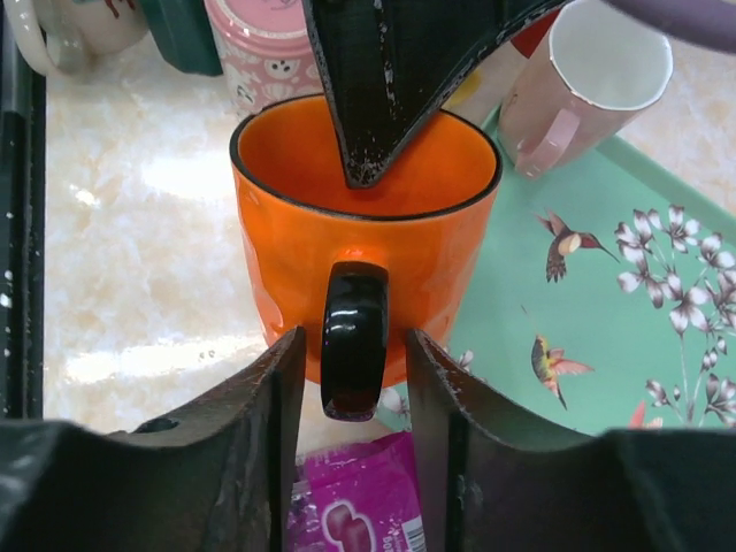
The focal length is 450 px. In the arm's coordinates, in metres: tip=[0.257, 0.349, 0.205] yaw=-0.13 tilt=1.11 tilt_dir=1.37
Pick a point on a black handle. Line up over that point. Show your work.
Black handle: pixel (357, 305)
Going straight down, the gripper lands at: (356, 340)
Offset right in the picture ≈ -0.005 m
Offset up in the picture ≈ 0.006 m
Picture right, in the arm's axes = (cos(yaw), sin(yaw)) = (cos(-0.13), sin(-0.13)) = (0.992, -0.130)
Picture up, in the arm's axes = (-sin(yaw), cos(yaw)) = (0.130, 0.992)
Move = offset right × picture right + offset up × picture up = -0.005 × (0.992, -0.130) + 0.006 × (0.130, 0.992) = (-0.004, 0.007) m
New position = tip + move = (0.257, 0.349) + (-0.004, 0.007) = (0.253, 0.356) m
Length of the move = √((-0.004)² + 0.007²) = 0.008 m
Lined up to begin with (within 0.02 m)? 0.008 < 0.02, so yes
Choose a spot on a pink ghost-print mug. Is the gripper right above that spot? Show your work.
Pink ghost-print mug: pixel (265, 48)
Going straight down, the gripper lands at: (356, 340)
Offset right in the picture ≈ -0.043 m
Offset up in the picture ≈ 0.170 m
Picture right, in the arm's axes = (cos(yaw), sin(yaw)) = (cos(-0.13), sin(-0.13)) = (0.992, -0.130)
Picture up, in the arm's axes = (-sin(yaw), cos(yaw)) = (0.130, 0.992)
Move = offset right × picture right + offset up × picture up = -0.043 × (0.992, -0.130) + 0.170 × (0.130, 0.992) = (-0.021, 0.174) m
New position = tip + move = (0.257, 0.349) + (-0.021, 0.174) = (0.236, 0.523) m
Length of the move = √((-0.021)² + 0.174²) = 0.175 m
Lined up (within 0.02 m)? 0.175 ≥ 0.02, so no
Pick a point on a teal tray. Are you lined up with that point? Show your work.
Teal tray: pixel (637, 357)
Going straight down, the gripper lands at: (356, 340)
Offset right in the picture ≈ 0.253 m
Offset up in the picture ≈ 0.009 m (as if seen from straight overhead; perspective puts the point's pixel below the landing spot)
Picture right, in the arm's axes = (cos(yaw), sin(yaw)) = (cos(-0.13), sin(-0.13)) = (0.992, -0.130)
Picture up, in the arm's axes = (-sin(yaw), cos(yaw)) = (0.130, 0.992)
Move = offset right × picture right + offset up × picture up = 0.253 × (0.992, -0.130) + 0.009 × (0.130, 0.992) = (0.252, -0.024) m
New position = tip + move = (0.257, 0.349) + (0.252, -0.024) = (0.509, 0.325) m
Length of the move = √(0.252² + (-0.024)²) = 0.253 m
Lined up (within 0.02 m)? 0.253 ≥ 0.02, so no
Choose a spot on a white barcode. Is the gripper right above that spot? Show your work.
White barcode: pixel (412, 528)
Going straight down, the gripper lands at: (356, 340)
Offset right in the picture ≈ 0.052 m
Offset up in the picture ≈ -0.095 m
Picture right, in the arm's axes = (cos(yaw), sin(yaw)) = (cos(-0.13), sin(-0.13)) = (0.992, -0.130)
Picture up, in the arm's axes = (-sin(yaw), cos(yaw)) = (0.130, 0.992)
Move = offset right × picture right + offset up × picture up = 0.052 × (0.992, -0.130) + (-0.095) × (0.130, 0.992) = (0.039, -0.101) m
New position = tip + move = (0.257, 0.349) + (0.039, -0.101) = (0.296, 0.248) m
Length of the move = √(0.039² + (-0.101)²) = 0.108 m
Lined up (within 0.02 m)? 0.108 ≥ 0.02, so no
